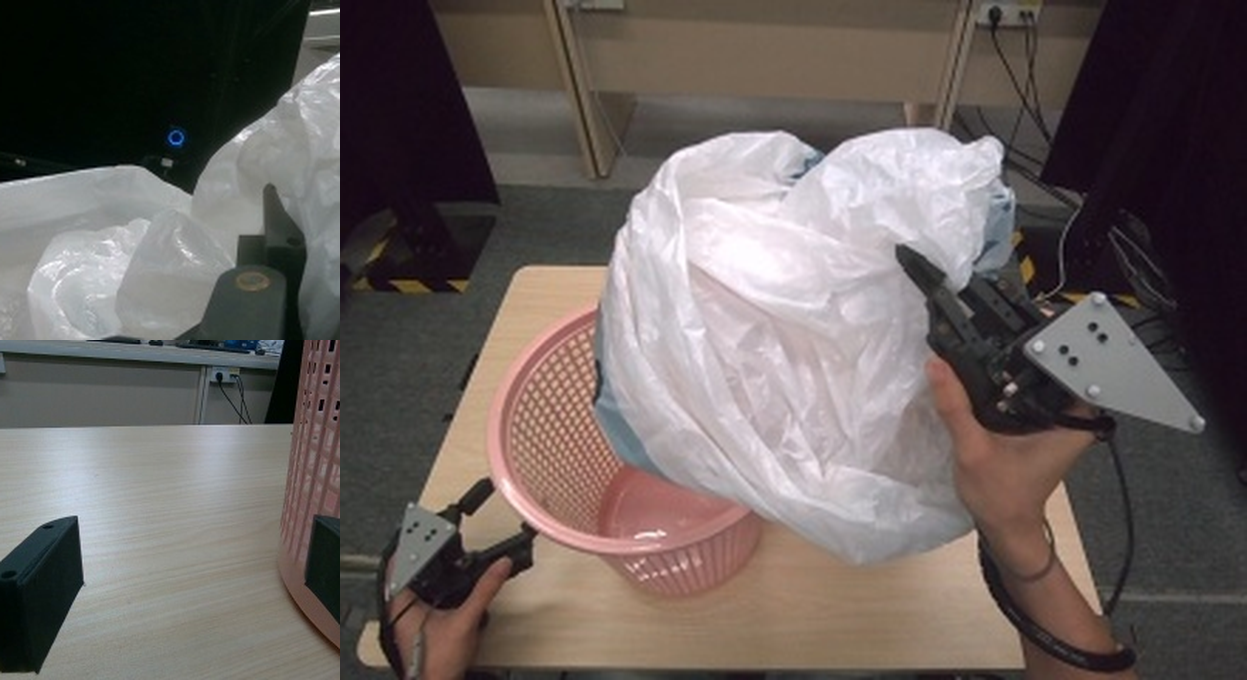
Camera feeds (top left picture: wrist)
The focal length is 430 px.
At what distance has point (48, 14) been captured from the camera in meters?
1.249

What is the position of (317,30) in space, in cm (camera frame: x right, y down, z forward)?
(101.8, -97.5, 287.4)

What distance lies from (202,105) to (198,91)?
57 millimetres

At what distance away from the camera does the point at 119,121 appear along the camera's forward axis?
1468 millimetres

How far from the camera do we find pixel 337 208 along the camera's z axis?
0.074 meters

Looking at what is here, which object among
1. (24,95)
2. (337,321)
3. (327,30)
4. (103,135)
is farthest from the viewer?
(327,30)

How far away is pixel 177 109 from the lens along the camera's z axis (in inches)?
63.02

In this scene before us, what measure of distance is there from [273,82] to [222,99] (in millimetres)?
207

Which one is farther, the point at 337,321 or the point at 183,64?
the point at 183,64

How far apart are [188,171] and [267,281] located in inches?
61.88

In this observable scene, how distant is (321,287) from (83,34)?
1.348 meters

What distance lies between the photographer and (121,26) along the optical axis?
54.90 inches

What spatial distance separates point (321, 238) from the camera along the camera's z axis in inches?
2.88

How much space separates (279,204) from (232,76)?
5.294 feet

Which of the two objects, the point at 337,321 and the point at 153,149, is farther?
the point at 153,149

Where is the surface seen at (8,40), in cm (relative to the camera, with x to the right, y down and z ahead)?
(-39.6, -32.8, 120.6)

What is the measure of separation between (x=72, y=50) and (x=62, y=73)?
7.4 cm

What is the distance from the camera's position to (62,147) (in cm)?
136.6

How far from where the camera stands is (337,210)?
74 millimetres

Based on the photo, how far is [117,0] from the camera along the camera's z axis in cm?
136.5

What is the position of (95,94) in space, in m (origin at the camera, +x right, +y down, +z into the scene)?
(-0.216, -0.231, 1.395)

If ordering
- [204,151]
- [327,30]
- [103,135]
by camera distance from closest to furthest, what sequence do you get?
[103,135] < [204,151] < [327,30]

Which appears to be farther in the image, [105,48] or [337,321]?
[105,48]
